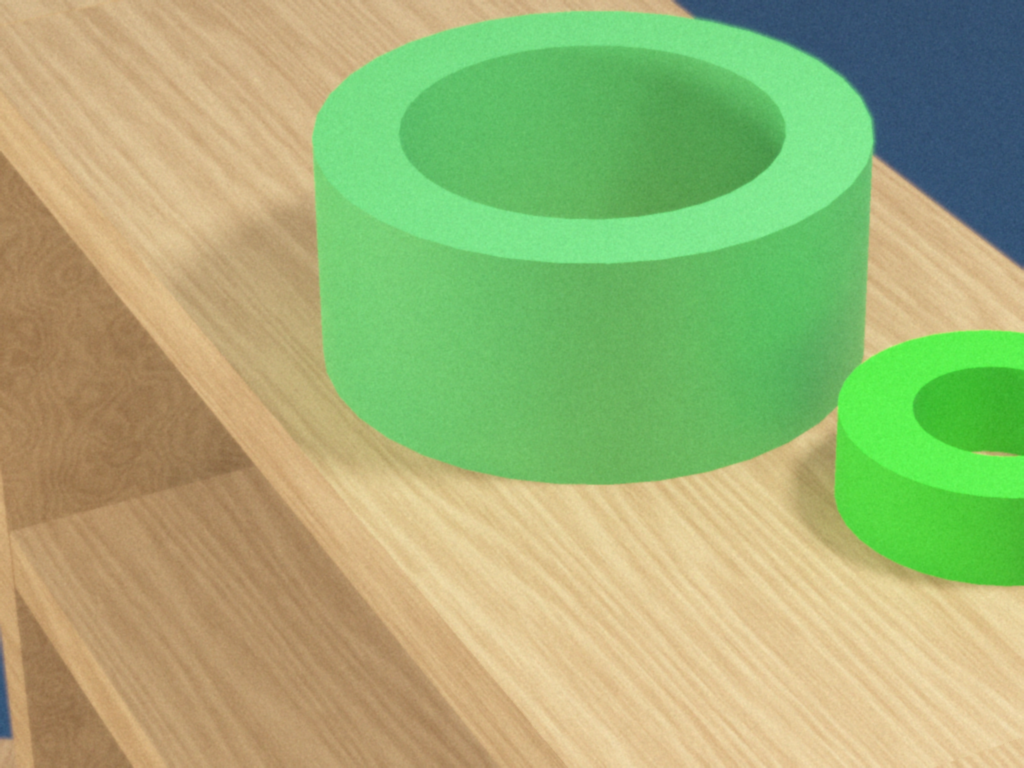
Which one is more in the foreground, the surface at [75, 599] or the surface at [363, 583]?
The surface at [363, 583] is closer.

Which one is more in the foreground, the surface at [11, 697] or the surface at [721, 315]?
The surface at [721, 315] is closer.

Can you tell how far the surface at [549, 317] is from the camera? Roughly is fine.
It's roughly 62 cm from the lens.

please estimate depth for the surface at [320, 222]
Roughly is fine.
It's 66 cm away.

Depth to the surface at [607, 332], please. Roughly is fine.
Somewhere near 62 cm.

